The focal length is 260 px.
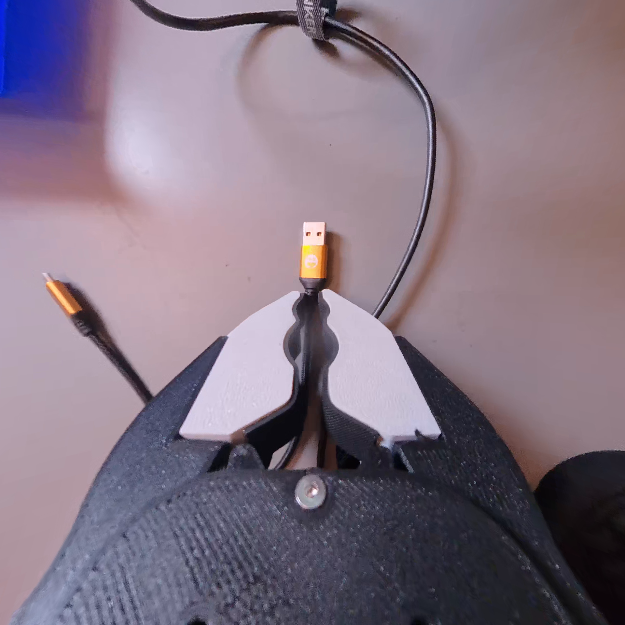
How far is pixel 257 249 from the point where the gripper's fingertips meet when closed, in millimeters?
40

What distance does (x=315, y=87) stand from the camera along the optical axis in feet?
0.47

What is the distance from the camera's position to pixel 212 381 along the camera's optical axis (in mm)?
77

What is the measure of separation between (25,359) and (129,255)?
85 mm

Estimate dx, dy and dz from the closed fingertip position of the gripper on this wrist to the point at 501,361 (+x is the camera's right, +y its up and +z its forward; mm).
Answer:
(106, -36, 2)

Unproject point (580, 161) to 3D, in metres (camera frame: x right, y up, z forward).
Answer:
(0.145, 0.082, 0.142)

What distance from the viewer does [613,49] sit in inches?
5.50

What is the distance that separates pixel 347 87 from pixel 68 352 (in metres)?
0.21

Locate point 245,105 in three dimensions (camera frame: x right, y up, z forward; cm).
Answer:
(-3.7, 11.3, 14.4)

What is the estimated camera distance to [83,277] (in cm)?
14.8

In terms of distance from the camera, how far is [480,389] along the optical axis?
0.15 metres

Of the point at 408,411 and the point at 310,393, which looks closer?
the point at 408,411

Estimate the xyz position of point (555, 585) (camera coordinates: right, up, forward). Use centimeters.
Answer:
(3.9, -4.4, 4.2)

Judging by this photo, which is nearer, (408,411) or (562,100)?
(408,411)

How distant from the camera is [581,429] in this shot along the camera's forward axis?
0.15 m

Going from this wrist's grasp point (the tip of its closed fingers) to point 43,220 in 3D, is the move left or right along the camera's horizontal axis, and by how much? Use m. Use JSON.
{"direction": "left", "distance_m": 0.150}

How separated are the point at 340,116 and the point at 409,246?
80mm

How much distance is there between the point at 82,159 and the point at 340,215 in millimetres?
146

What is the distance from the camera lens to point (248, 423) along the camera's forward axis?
0.07 metres

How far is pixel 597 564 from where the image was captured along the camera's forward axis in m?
0.13

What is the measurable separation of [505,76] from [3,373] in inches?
12.76

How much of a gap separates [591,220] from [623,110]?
0.197 feet

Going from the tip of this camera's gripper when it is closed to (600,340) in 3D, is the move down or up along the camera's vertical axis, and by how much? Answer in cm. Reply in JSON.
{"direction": "down", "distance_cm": 2.4}

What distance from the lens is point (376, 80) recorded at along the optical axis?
0.467 feet
